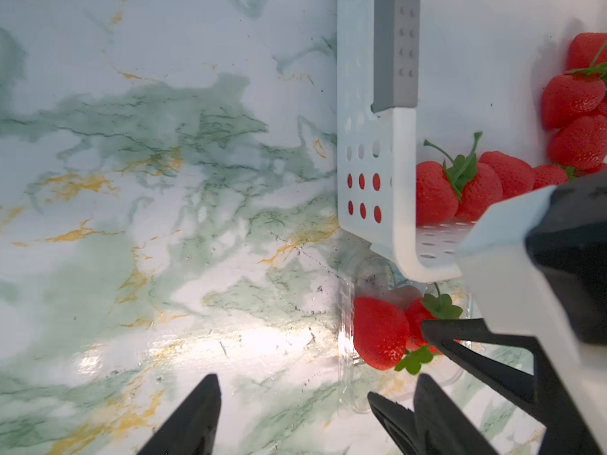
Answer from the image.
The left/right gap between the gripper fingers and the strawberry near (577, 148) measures 220 mm right.
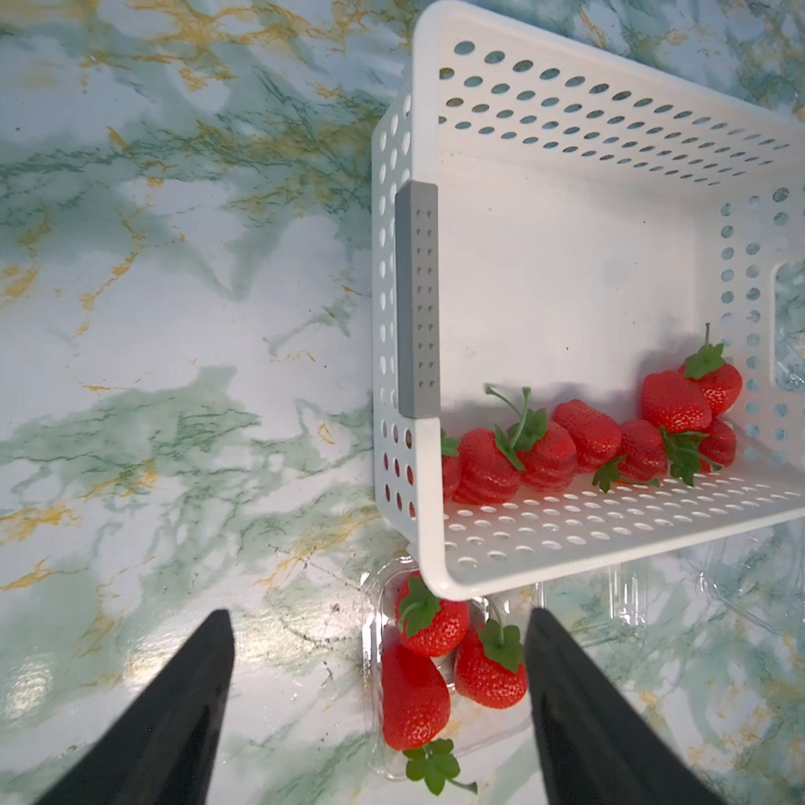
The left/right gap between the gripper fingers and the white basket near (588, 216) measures 147 mm right.
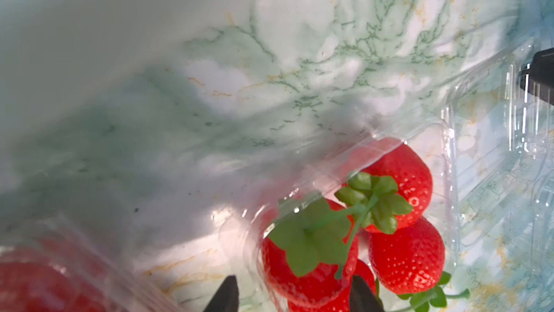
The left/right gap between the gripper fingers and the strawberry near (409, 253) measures 60 mm right.
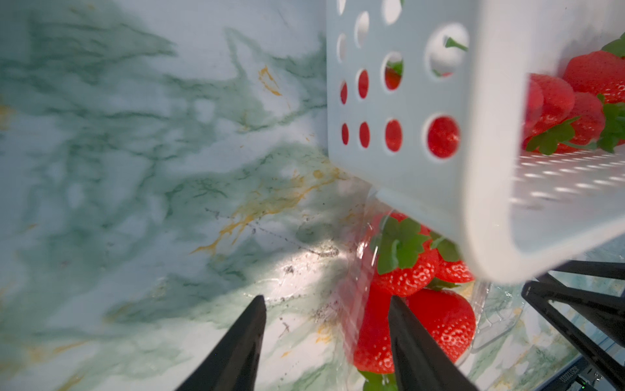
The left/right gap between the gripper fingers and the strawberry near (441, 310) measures 69 mm right.
